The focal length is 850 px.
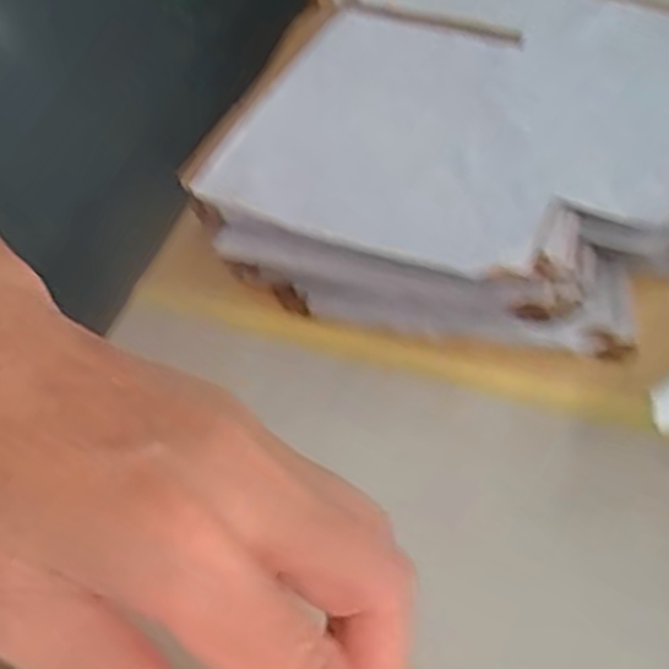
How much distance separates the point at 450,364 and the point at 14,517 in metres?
0.203

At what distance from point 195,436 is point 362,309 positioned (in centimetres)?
17.7

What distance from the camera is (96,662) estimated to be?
180 millimetres

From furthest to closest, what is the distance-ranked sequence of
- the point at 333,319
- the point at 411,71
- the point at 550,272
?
the point at 411,71 > the point at 333,319 > the point at 550,272

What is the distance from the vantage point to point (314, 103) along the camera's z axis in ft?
1.231

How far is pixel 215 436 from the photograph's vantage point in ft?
0.611

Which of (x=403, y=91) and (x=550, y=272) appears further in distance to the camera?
(x=403, y=91)

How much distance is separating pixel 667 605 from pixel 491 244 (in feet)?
0.466

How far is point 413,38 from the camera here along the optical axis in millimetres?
421

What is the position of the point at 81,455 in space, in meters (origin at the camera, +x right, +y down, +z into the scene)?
(-0.053, 0.025, 0.177)

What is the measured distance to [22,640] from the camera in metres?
0.180

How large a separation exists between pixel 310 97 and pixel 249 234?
8.1cm

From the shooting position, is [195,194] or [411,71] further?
[411,71]

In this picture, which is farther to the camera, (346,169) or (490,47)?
(490,47)

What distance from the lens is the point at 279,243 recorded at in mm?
331

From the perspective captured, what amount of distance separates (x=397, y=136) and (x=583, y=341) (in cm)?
11.5

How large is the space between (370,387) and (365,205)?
0.237 feet

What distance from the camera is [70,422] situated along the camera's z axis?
0.182 metres

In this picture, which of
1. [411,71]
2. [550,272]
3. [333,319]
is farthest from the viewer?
[411,71]

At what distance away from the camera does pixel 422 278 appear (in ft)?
1.038

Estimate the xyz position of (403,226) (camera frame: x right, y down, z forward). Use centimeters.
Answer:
(2.7, -4.2, 33.5)

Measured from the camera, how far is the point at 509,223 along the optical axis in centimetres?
33.2

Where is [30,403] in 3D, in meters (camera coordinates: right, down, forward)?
(-0.066, 0.015, 0.185)
